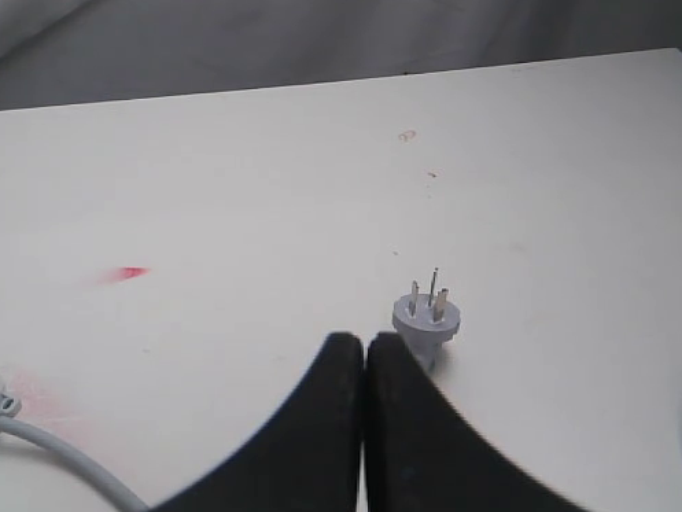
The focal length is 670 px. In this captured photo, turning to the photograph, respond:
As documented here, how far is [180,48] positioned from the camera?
0.95 m

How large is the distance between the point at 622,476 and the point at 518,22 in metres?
0.78

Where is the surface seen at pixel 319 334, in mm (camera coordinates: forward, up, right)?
(393, -45, -13)

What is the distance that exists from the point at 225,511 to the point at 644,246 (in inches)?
16.41

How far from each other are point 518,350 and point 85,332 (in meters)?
0.25

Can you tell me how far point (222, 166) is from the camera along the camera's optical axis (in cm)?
55.7

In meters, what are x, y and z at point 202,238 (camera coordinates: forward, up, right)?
(0.479, 0.013, -0.098)

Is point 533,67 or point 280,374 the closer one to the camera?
point 280,374

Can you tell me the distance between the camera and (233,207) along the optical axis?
507 mm

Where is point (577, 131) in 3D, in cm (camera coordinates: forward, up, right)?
(54.9, 10.3, 19.4)

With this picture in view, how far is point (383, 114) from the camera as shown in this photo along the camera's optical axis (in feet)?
1.99

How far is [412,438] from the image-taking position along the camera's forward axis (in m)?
0.08

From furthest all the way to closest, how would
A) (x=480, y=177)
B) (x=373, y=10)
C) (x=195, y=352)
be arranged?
1. (x=373, y=10)
2. (x=480, y=177)
3. (x=195, y=352)

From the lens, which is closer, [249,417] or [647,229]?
[249,417]

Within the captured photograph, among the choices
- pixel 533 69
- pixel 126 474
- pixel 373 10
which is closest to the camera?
pixel 126 474

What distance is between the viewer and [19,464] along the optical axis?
1.121 feet

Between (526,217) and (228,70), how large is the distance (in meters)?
0.63

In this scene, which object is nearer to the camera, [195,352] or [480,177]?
[195,352]

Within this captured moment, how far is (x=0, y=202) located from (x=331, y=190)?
26.3 cm

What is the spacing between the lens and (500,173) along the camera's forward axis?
0.51m

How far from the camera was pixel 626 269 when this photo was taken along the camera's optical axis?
1.349ft

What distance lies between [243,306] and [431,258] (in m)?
0.12

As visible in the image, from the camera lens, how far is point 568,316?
0.39 metres
